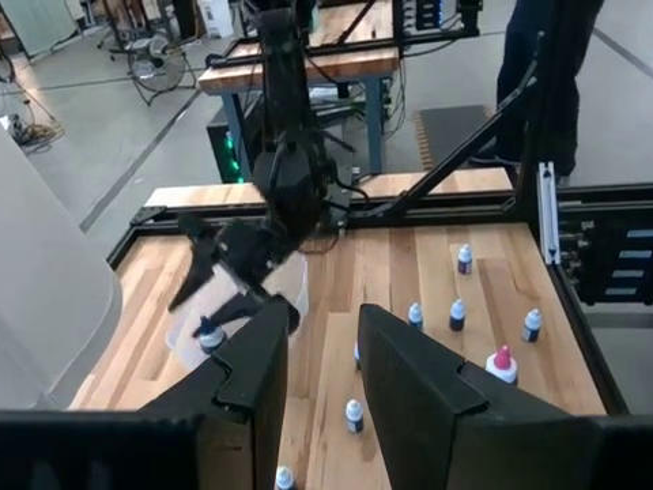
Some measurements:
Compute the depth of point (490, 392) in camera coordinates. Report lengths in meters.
Roughly 0.066 meters from the viewpoint.

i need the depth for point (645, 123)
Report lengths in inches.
Point (645, 123) sits about 110.8 inches away.

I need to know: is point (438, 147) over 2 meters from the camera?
yes

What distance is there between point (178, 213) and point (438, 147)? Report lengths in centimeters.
I get 224.9 centimeters.

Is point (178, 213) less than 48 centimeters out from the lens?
no

